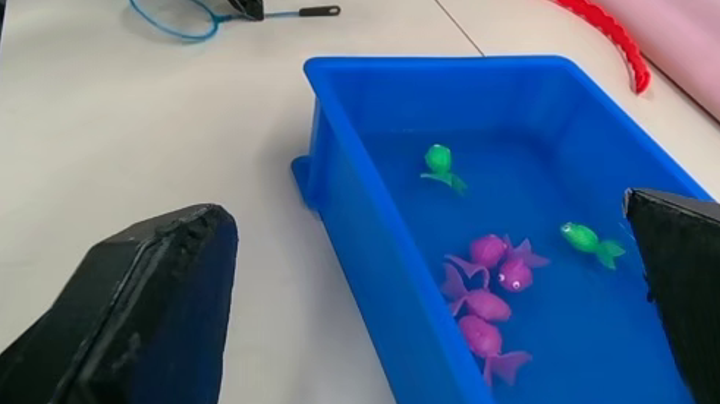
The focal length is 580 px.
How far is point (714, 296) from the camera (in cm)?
7.3
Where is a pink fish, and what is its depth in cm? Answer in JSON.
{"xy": [483, 300], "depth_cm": 30.8}
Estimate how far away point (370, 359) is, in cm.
29.2
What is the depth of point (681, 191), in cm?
32.8
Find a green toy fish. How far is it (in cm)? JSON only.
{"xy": [440, 154], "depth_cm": 37.9}
